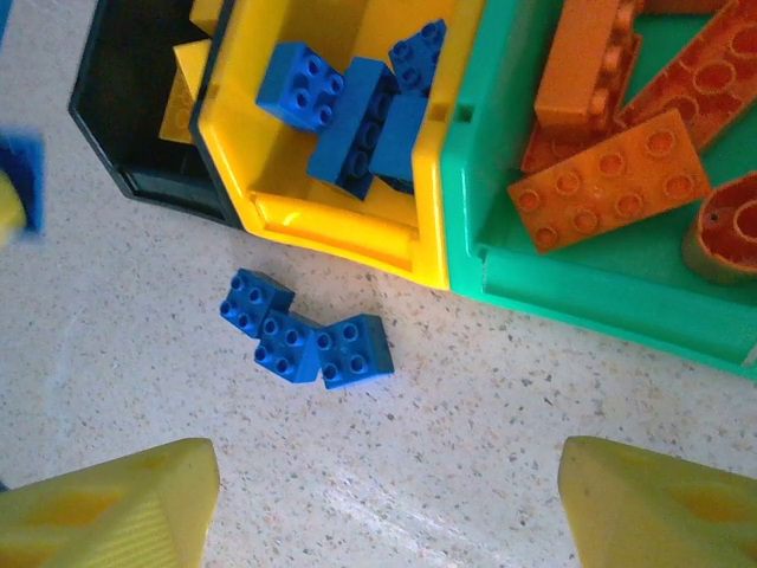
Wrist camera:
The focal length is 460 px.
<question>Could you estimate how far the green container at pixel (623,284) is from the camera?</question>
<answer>The z-distance from the camera to the green container at pixel (623,284) is 15.5 cm.</answer>
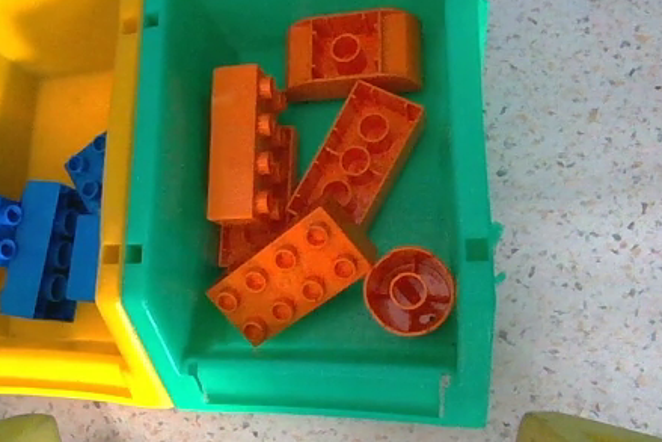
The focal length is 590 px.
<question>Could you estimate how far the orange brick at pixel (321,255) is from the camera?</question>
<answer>The z-distance from the camera to the orange brick at pixel (321,255) is 22.4 cm.</answer>
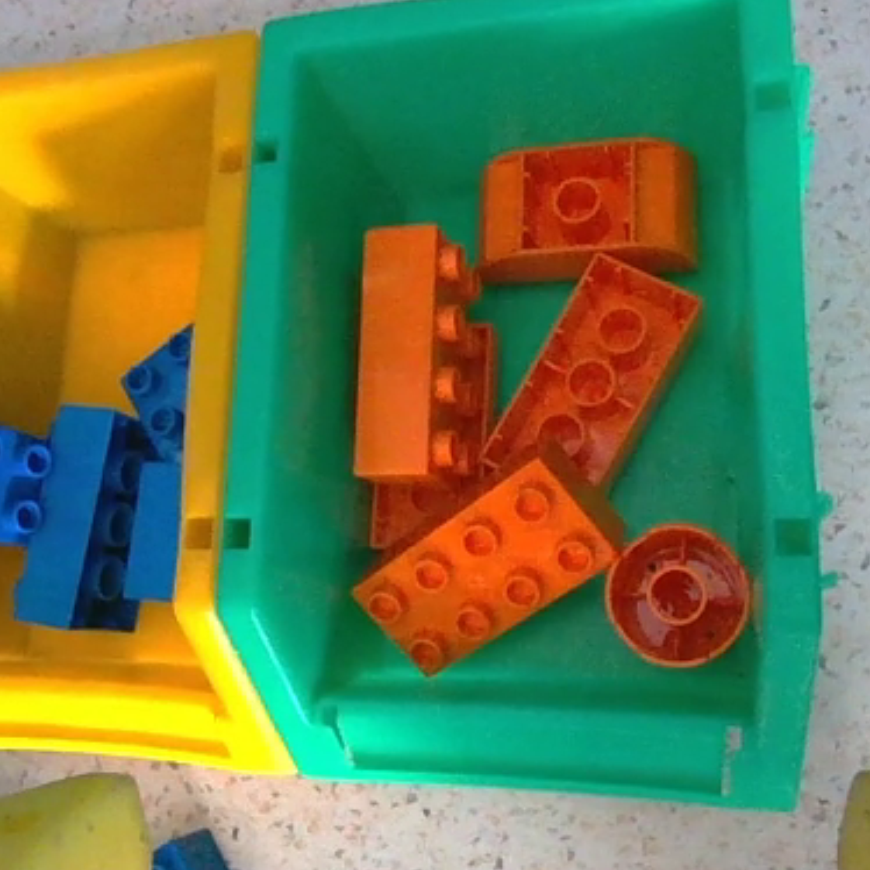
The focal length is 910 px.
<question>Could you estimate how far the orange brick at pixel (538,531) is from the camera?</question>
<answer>The z-distance from the camera to the orange brick at pixel (538,531) is 21.6 cm.</answer>
